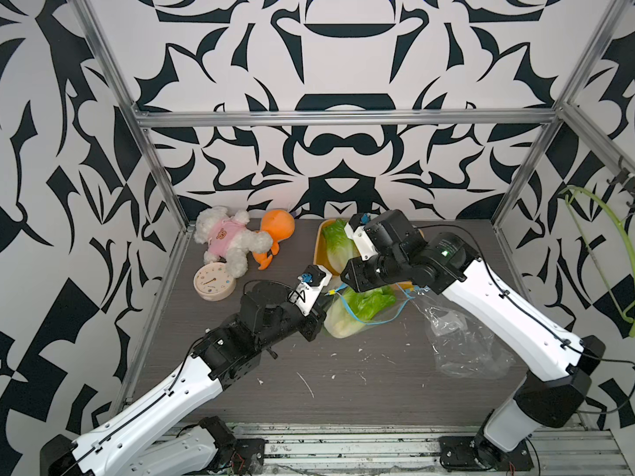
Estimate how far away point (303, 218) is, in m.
1.26
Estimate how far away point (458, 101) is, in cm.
94.3
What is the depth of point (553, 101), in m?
0.94
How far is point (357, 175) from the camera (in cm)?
113.2
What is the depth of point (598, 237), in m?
0.82
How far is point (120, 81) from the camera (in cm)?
86.1
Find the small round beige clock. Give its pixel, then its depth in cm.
(212, 282), 102.0 cm
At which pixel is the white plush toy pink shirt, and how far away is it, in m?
(226, 237), 1.068 m
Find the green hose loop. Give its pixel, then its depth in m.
(586, 193), 0.822 m
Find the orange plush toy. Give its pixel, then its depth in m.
(279, 224), 1.119 m
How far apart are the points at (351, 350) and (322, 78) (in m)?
0.74
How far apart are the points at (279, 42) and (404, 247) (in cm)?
63.9
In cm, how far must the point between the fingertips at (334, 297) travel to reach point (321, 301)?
6.9
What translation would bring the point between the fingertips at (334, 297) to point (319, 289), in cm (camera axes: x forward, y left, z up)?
-10.2, 2.9, 2.7
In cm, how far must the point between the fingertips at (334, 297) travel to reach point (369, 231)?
21.6
